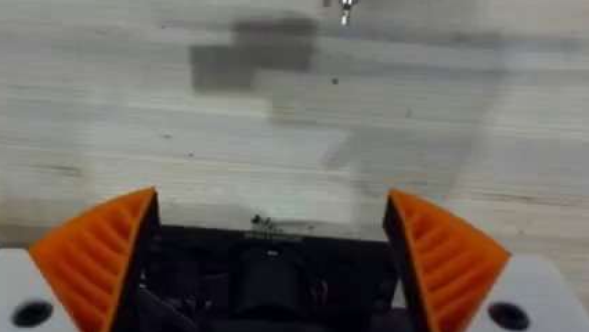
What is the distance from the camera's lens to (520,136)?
0.350 metres

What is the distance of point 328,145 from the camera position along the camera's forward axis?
0.351 m

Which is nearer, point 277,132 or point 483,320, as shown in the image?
point 483,320

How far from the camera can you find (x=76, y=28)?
0.988 feet

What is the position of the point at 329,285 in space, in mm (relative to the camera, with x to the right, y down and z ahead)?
(27, 94, 400)

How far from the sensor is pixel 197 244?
0.382 metres

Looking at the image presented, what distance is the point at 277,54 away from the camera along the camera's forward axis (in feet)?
1.032

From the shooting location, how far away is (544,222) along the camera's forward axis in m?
0.391

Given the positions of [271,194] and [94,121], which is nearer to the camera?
[94,121]

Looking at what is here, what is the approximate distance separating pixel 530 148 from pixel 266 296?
205 millimetres

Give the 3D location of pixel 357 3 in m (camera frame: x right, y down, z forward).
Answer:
(0.036, -0.095, 0.299)

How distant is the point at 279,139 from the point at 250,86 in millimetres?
43

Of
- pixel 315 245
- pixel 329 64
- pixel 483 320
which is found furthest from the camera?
pixel 315 245

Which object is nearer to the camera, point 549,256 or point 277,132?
point 277,132

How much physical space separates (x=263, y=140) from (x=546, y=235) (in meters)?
0.228

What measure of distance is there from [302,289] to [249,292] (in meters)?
0.045

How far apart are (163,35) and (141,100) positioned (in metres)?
0.048

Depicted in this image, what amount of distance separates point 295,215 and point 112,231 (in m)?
0.242

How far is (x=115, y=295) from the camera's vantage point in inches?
4.94

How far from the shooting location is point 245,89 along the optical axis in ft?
1.072

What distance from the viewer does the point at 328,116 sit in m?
0.339

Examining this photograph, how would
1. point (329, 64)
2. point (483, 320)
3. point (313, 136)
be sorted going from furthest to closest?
1. point (313, 136)
2. point (329, 64)
3. point (483, 320)

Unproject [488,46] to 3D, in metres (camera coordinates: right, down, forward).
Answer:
(0.117, -0.072, 0.316)
